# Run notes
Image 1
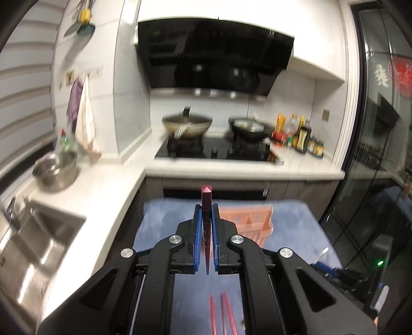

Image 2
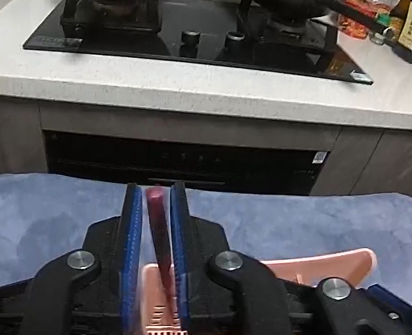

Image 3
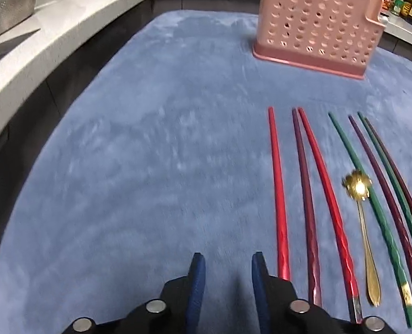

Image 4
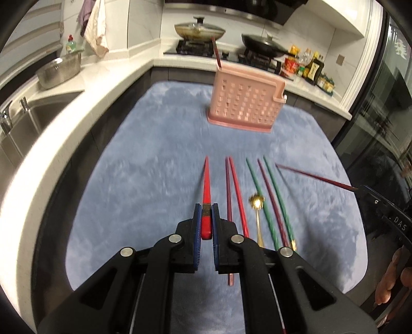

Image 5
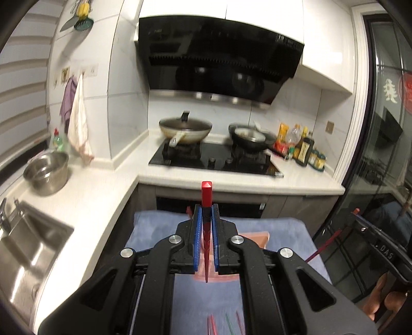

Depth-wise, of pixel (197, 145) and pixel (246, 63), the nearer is pixel (246, 63).
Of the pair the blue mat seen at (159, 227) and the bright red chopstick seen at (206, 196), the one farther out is the blue mat.
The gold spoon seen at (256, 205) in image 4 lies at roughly 263 millimetres from the camera.
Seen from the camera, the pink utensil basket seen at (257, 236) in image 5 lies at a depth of 360 millimetres.
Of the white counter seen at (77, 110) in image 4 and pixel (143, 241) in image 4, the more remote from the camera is the white counter seen at (77, 110) in image 4.
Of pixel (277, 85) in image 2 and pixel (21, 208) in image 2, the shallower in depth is pixel (21, 208) in image 2.
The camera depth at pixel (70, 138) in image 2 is 627 millimetres.
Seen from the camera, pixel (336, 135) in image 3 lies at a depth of 238 millimetres.
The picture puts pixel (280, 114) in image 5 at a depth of 1143 millimetres.
